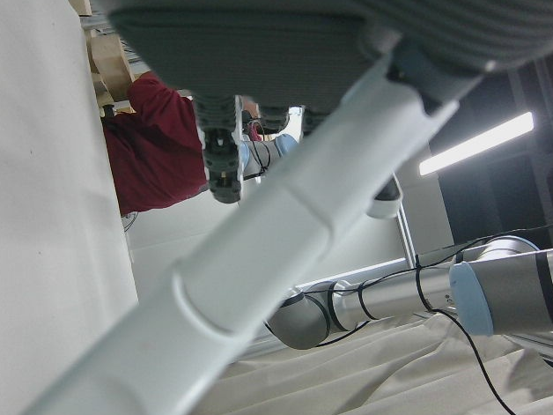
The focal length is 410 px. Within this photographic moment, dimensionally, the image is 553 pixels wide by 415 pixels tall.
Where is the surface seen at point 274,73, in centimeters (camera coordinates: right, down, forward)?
(-0.1, -3.6, 10.9)

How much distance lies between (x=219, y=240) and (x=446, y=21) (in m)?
0.061

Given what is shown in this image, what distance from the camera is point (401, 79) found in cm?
9.1

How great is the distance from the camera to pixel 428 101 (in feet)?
0.301

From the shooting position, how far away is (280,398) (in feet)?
3.591

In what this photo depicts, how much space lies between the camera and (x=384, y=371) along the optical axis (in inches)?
40.07

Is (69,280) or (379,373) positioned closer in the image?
(69,280)

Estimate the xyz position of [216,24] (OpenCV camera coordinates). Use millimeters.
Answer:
(-14, -43, 96)

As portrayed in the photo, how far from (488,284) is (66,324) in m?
0.683

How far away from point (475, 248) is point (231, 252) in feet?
2.468

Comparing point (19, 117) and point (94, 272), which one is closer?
point (19, 117)

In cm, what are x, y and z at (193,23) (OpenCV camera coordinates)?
(-2.0, -4.3, 9.5)

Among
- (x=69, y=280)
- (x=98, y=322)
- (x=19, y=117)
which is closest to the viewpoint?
(x=19, y=117)

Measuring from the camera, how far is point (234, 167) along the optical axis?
22.7 centimetres

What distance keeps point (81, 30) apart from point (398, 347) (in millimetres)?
1382

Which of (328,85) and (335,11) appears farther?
(328,85)

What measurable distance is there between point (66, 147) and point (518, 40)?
98.9 cm

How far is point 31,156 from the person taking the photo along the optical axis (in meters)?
0.708

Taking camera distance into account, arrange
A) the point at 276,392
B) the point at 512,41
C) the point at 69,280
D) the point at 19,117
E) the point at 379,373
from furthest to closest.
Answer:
the point at 276,392 → the point at 379,373 → the point at 69,280 → the point at 19,117 → the point at 512,41

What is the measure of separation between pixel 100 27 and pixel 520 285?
145.2 cm

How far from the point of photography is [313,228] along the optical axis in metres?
0.087

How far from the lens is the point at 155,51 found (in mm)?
105

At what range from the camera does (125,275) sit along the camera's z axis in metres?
1.224
